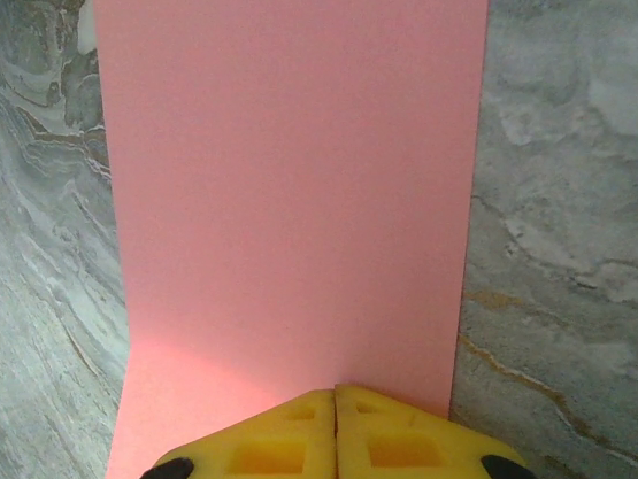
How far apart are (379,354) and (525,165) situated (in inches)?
1.70

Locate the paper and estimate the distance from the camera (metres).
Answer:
(299, 170), 0.089 metres

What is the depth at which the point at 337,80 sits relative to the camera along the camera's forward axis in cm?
8.0

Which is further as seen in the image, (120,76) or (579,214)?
(120,76)

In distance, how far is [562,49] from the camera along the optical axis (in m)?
0.059

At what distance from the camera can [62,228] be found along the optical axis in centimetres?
15.7

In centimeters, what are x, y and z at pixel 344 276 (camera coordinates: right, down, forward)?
(0.5, 0.7, 8.7)

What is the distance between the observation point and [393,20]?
2.84 inches

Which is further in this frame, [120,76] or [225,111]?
[120,76]

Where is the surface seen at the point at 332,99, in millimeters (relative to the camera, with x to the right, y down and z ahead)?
(3, -25, 81)

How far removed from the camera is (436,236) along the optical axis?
7.5 centimetres

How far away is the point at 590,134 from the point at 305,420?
0.062 metres

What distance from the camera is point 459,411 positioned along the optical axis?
0.257ft

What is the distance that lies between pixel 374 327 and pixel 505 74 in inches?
1.93

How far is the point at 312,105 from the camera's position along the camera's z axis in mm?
84

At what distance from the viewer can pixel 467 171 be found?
0.070m

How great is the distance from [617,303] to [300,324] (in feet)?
0.193
